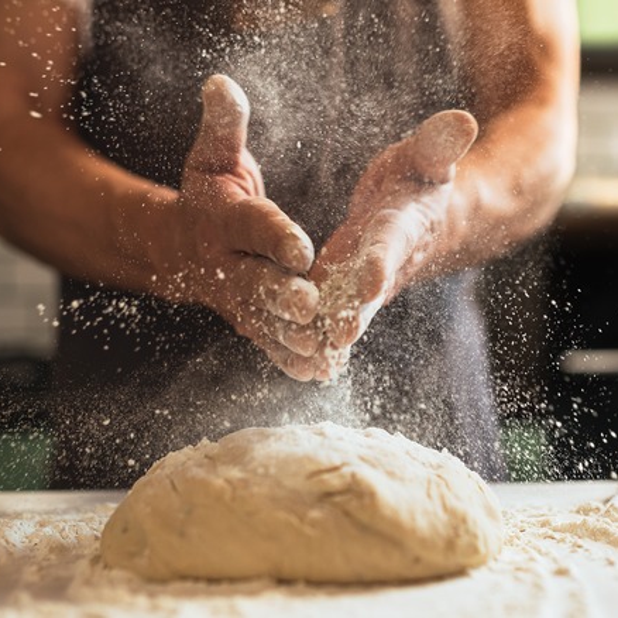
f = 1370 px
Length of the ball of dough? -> About 238 millimeters
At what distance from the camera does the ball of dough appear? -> About 835 millimeters
